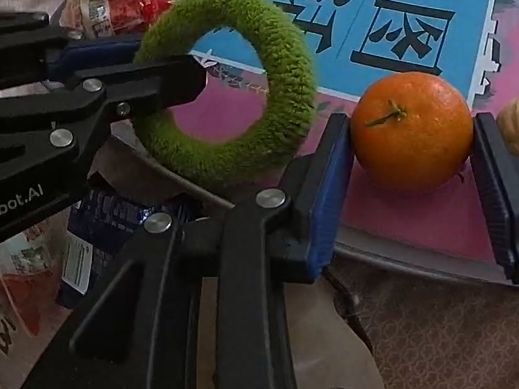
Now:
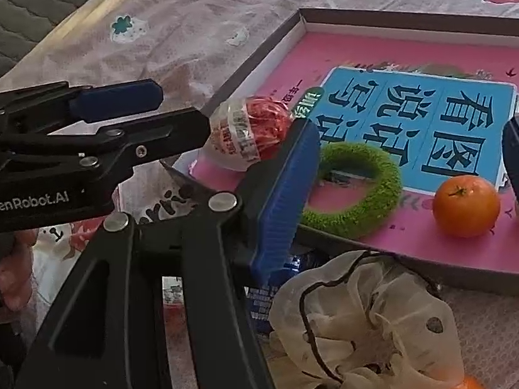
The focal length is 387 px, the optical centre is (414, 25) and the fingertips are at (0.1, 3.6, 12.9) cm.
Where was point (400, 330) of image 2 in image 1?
out of view
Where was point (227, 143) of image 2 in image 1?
[79, 28]
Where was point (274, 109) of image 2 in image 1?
out of view
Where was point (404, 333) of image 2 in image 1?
out of view
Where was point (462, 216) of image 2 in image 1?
[400, 158]
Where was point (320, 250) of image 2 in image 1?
[191, 197]
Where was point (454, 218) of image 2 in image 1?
[385, 161]
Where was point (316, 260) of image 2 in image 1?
[187, 214]
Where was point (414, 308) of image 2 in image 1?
[297, 358]
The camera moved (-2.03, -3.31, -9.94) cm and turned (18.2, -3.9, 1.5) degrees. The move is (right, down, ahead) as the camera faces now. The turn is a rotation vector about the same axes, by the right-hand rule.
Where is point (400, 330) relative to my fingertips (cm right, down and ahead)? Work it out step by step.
Same point in image 1: out of view, so can't triangulate
Depth ≈ 11.9 cm
Right of the camera ≈ -0.6 cm
Down from the camera ≈ 12.2 cm
From the fingertips = (right, down, depth) - fingertips = (-0.6, 12.2, 11.9) - (0.1, 3.6, 12.9) = (-0.7, 8.6, -1.0) cm
Between the fingers? no
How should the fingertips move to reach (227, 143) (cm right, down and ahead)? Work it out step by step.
Same point in image 1: (79, 28)
Lens distortion: too large to triangulate
Depth ≈ 23.3 cm
Right of the camera ≈ -12.7 cm
Down from the camera ≈ 8.0 cm
From the fingertips = (right, down, depth) - fingertips = (-12.7, 8.0, 23.3) - (0.1, 3.6, 12.9) = (-12.8, 4.4, 10.4) cm
Between the fingers? no
